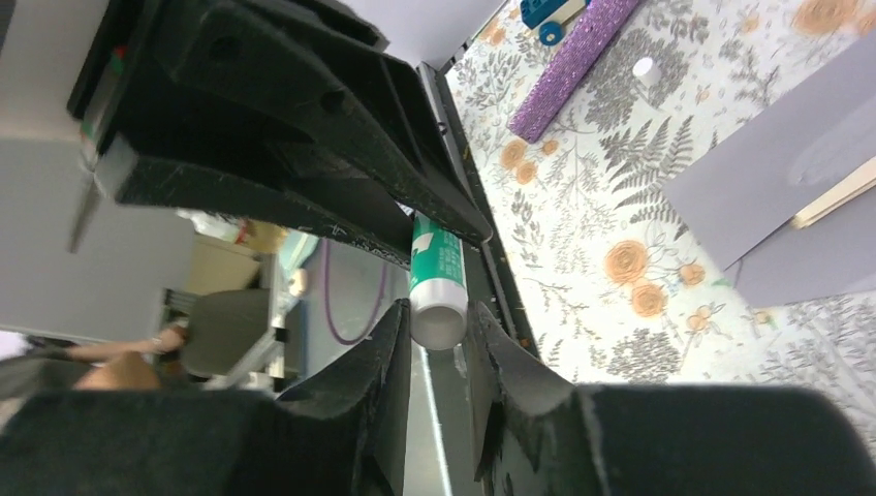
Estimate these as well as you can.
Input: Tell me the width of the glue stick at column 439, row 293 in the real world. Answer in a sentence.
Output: For the glue stick at column 439, row 293, the width is 0.7 inches.
